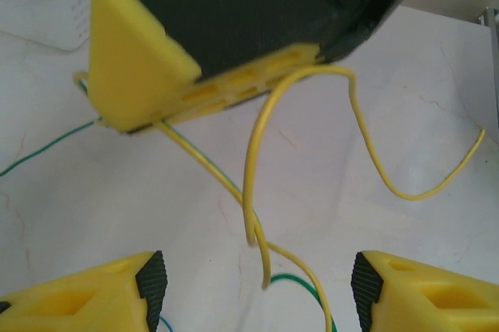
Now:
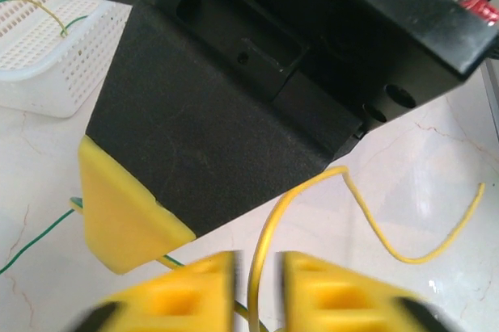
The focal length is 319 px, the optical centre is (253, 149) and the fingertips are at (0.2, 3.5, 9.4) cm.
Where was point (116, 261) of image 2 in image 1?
[120, 113]
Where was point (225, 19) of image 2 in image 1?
out of view
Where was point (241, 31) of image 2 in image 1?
out of view
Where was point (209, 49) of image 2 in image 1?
out of view
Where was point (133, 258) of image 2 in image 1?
[137, 106]
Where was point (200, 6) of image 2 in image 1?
out of view
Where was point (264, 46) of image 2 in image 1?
out of view
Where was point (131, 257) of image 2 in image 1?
[134, 105]
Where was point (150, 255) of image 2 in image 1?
[154, 99]
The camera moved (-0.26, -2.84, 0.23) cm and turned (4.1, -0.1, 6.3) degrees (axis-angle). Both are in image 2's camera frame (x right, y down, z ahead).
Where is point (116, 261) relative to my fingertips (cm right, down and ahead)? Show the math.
Same point in image 1: (120, 113)
Lens distortion: small
Corrected for the turn = (120, 113) rotated by (-4.1, 0.1, -6.3) degrees = (119, 151)
Shift in y = 151 - 261 = -110 px
Pixels from centre = 151 - 149 = 2 px
Depth = (focal length · move down - pixels from centre · move ahead) / shift = (319 · (-2.84) - 2 · 0.23) / (-110) = (-905.96 - 0.46) / (-110) = -906.42 / (-110) = 8.2 cm
Right of the camera = (x - centre x) · depth / focal length = (116 - 253) · 8.2 / 319 = -3.5 cm
Down from the camera = (y - centre y) · depth / focal length = (261 - 149) · 8.2 / 319 = 2.9 cm
Offset = (right, down, depth) - fingertips = (-3.5, 2.9, 8.2) - (0.2, 3.5, 9.4) = (-3.7, -0.6, -1.2) cm
Would the fingertips close on that exact spot? maybe
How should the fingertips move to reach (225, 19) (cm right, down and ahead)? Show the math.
Same point in image 1: out of view, so can't triangulate
Depth ≈ 7.6 cm
Right of the camera = (x - centre x) · depth / focal length = (225 - 253) · 7.6 / 319 = -0.7 cm
Down from the camera = (y - centre y) · depth / focal length = (19 - 149) · 7.6 / 319 = -3.1 cm
Offset = (right, down, depth) - fingertips = (-0.7, -3.1, 7.6) - (0.2, 3.5, 9.4) = (-0.9, -6.6, -1.8) cm
Would the fingertips close on that exact spot? no
